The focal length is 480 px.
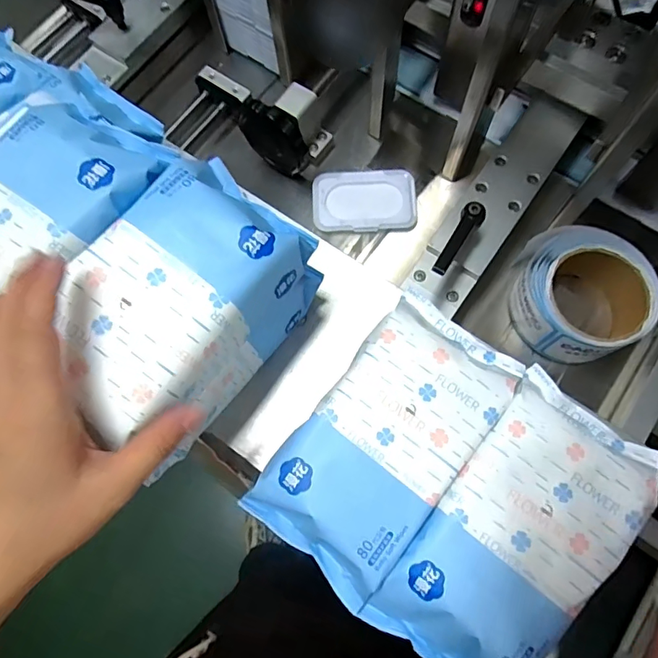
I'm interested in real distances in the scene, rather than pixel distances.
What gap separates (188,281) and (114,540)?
61.2cm

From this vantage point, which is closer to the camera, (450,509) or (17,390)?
(17,390)

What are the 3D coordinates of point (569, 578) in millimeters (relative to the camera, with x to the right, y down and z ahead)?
(136, 141, 274)

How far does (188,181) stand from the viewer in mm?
291

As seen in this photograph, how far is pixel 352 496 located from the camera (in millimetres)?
290

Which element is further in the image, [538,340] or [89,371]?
[538,340]

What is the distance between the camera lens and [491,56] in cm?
33.4

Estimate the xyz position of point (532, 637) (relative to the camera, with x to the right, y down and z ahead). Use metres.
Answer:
(0.113, 0.171, 0.269)

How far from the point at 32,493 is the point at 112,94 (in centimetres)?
35.4

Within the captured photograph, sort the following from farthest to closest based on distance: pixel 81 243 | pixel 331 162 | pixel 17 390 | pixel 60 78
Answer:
1. pixel 331 162
2. pixel 60 78
3. pixel 81 243
4. pixel 17 390

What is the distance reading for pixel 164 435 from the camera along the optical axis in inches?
10.00

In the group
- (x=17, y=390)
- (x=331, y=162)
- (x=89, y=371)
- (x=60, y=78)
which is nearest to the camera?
(x=17, y=390)

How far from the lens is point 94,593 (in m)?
0.697

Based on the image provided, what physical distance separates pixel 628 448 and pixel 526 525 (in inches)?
3.83

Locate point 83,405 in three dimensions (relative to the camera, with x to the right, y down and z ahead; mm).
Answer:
(-128, 40, 252)

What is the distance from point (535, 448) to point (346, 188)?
0.291 metres

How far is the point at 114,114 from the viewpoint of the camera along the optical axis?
1.295ft

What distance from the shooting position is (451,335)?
344 millimetres

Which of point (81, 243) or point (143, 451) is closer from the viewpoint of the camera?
point (143, 451)

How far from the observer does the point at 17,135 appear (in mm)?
299

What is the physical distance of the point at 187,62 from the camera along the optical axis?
0.536 meters

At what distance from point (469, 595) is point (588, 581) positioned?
0.067m

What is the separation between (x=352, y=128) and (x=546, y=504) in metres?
0.390
